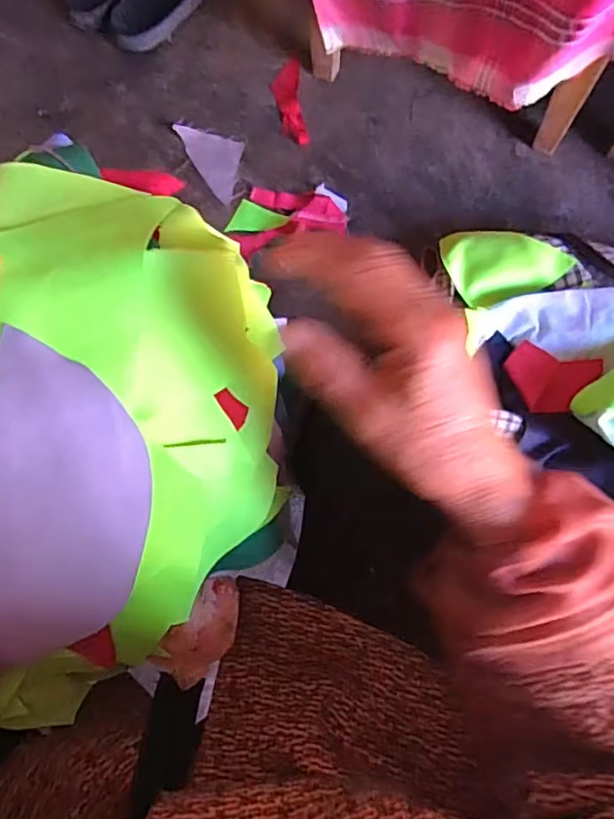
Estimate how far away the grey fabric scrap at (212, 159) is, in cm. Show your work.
Edges: (171, 126), (244, 147)
True size ~ 11.7 cm
Size in the image = sqrt((244 - 171)**2 + (147 - 126)**2) = 76 px
Focal length ~ 560 px
Distance from the camera = focal length * true size / size in the image = 560 * 11.7 / 76 = 86.2 cm
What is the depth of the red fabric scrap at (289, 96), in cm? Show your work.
Edges: (289, 58), (300, 146)
True size ~ 13.7 cm
Size in the image = sqrt((300 - 289)**2 + (146 - 58)**2) = 89 px
Distance from the camera = focal length * true size / size in the image = 560 * 13.7 / 89 = 86.2 cm
